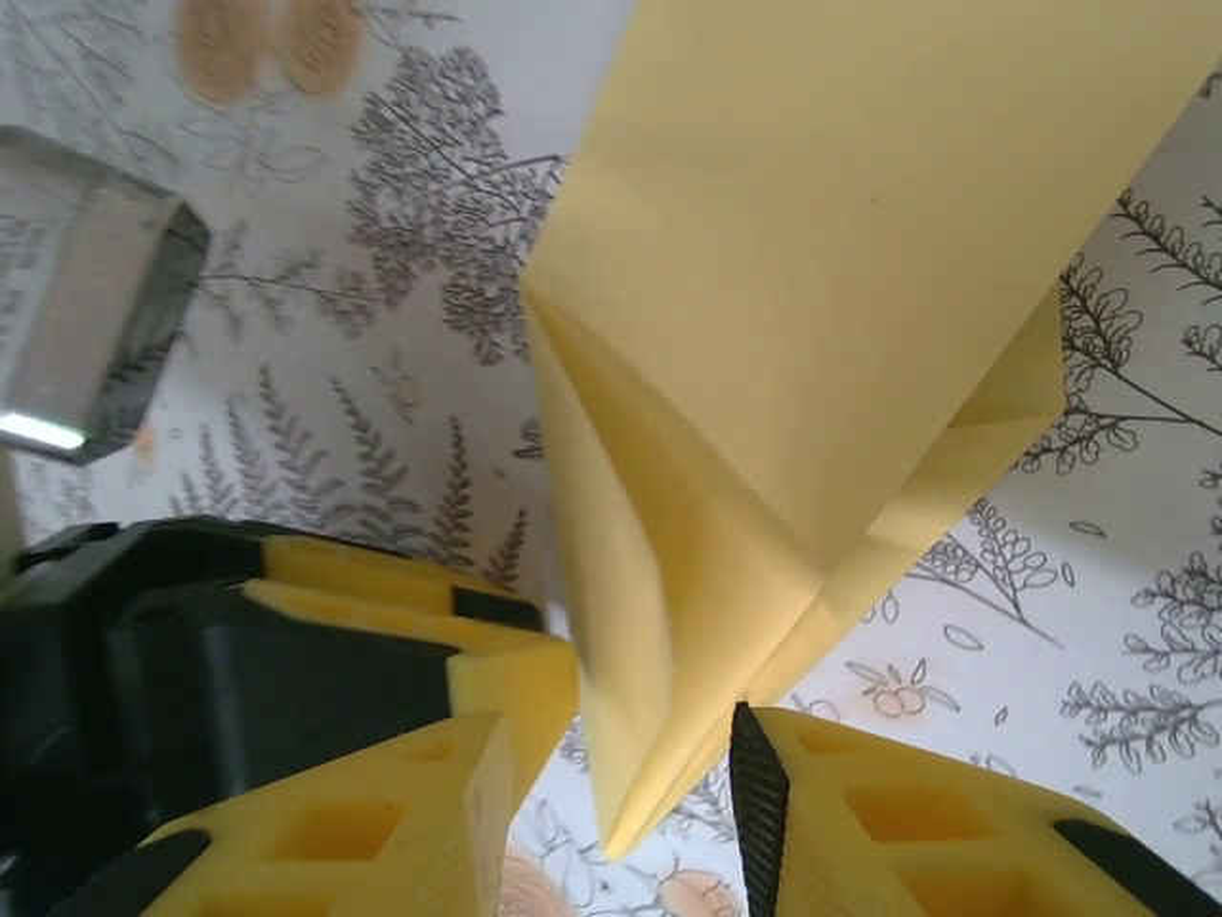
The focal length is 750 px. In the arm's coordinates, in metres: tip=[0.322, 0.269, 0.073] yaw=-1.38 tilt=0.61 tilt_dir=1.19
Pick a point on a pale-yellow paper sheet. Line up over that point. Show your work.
Pale-yellow paper sheet: at (825, 205)
Going straight down, the gripper lands at: (743, 639)
Gap right in the picture ~ 0.009 m
Gap up in the picture ~ 0.074 m
Picture right, in the arm's axes = (cos(yaw), sin(yaw)) = (cos(-1.38), sin(-1.38)) = (0.190, -0.982)
Picture up, in the arm's axes = (-sin(yaw), cos(yaw)) = (0.982, 0.190)
Move = gap right * picture right + gap up * picture up = 0.009 * (0.190, -0.982) + 0.074 * (0.982, 0.190) = (0.074, 0.005) m
Target = tip + move = (0.322, 0.269) + (0.074, 0.005) = (0.396, 0.274) m
Length of the move = sqrt(0.074**2 + 0.005**2) = 0.074 m
Lined up before the move (within 0.02 m)? 0.074 >= 0.02, so no
